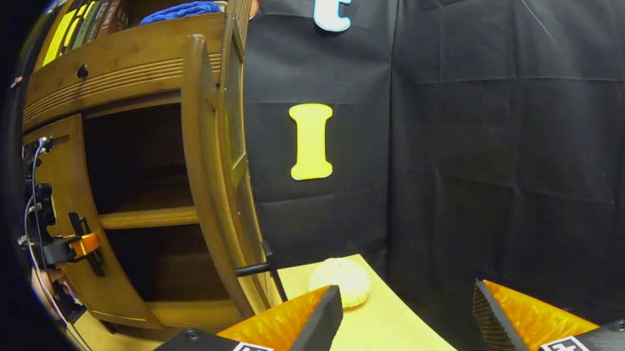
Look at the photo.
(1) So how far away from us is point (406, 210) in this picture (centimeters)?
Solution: The depth is 111.7 centimeters.
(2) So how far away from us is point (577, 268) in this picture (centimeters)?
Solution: The depth is 42.1 centimeters.
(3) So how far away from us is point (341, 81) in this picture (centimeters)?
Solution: The depth is 105.5 centimeters.
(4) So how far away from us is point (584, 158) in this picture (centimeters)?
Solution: The depth is 40.6 centimeters.
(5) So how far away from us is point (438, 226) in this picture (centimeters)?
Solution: The depth is 94.1 centimeters.
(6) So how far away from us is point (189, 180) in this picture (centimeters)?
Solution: The depth is 15.7 centimeters.
